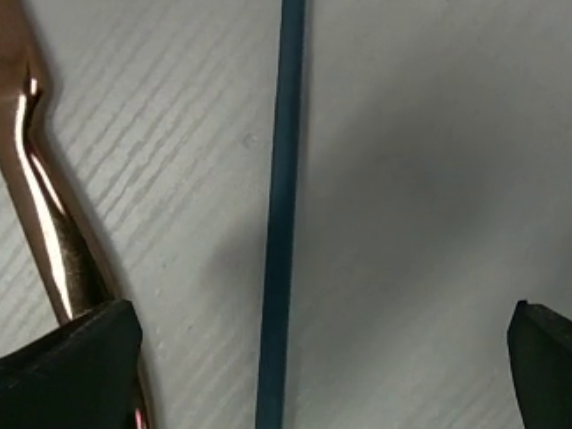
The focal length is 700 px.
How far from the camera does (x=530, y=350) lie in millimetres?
133

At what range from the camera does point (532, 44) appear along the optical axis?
14.8 centimetres

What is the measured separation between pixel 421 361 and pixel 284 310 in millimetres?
36

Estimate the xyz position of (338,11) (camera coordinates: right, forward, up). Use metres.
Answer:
(0.012, 0.154, 0.045)

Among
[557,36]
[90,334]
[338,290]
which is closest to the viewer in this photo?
[90,334]

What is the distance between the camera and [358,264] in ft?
0.541

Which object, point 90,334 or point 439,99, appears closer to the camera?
point 90,334

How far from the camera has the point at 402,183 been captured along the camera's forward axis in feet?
0.522

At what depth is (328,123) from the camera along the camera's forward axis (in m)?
0.159

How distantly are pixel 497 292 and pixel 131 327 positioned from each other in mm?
84

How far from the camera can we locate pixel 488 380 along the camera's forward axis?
165 millimetres

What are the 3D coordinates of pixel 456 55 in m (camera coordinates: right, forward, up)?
(0.038, 0.151, 0.035)

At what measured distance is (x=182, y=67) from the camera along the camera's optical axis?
6.39 inches

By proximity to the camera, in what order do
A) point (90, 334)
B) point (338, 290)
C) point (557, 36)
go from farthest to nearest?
point (338, 290) > point (557, 36) > point (90, 334)

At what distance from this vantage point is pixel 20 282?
181 mm

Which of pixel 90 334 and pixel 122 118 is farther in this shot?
pixel 122 118

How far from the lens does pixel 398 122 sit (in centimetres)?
15.6

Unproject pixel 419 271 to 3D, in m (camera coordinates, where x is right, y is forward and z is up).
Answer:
(0.032, 0.162, -0.014)

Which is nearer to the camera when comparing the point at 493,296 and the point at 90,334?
the point at 90,334

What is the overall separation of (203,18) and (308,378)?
9.0 centimetres

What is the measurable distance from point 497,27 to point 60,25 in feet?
0.328

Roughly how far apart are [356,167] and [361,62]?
2.4cm

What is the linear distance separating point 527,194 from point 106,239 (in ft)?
0.333
